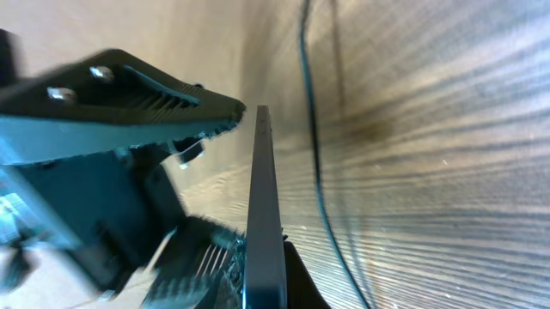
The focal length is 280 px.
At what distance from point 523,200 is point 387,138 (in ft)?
0.220

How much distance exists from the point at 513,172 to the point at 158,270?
7.40 inches

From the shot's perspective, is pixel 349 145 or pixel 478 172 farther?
pixel 349 145

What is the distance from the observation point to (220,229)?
7.32 inches

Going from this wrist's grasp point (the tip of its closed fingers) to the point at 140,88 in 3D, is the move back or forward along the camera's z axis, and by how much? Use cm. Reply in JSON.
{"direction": "forward", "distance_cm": 2.9}

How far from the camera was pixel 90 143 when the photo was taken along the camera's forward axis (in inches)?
3.74

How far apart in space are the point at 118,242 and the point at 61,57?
734 millimetres

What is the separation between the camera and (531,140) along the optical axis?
0.345ft

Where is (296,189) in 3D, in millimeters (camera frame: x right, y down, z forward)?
(22, 33, 256)

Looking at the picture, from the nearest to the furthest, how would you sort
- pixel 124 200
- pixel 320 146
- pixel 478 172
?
pixel 478 172
pixel 124 200
pixel 320 146

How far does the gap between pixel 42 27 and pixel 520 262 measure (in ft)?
2.590

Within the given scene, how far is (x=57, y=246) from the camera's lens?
0.420 ft

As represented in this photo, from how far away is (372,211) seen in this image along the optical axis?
0.594 ft

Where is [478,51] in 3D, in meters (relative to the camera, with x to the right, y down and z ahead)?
(0.085, -0.042, 0.114)

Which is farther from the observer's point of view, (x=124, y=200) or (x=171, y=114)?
(x=124, y=200)

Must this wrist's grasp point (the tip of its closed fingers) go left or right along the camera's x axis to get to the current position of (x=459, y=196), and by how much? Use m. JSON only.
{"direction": "right", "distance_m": 0.089}

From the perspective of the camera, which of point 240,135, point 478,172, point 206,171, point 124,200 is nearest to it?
point 478,172

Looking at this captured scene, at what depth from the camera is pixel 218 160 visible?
43.9 centimetres

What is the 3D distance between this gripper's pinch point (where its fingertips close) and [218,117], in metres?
0.052

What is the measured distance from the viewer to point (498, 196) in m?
0.118

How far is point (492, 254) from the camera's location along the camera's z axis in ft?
0.407

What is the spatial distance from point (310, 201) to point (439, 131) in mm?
127

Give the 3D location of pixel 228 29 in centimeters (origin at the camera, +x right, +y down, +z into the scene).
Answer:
(-5.1, -14.3, 32.2)

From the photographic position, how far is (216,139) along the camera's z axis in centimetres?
43.4

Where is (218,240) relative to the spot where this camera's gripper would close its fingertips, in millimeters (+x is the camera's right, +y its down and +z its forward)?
(-34, 21, 84)

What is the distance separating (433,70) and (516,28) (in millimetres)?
32

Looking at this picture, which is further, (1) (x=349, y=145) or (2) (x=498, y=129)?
(1) (x=349, y=145)
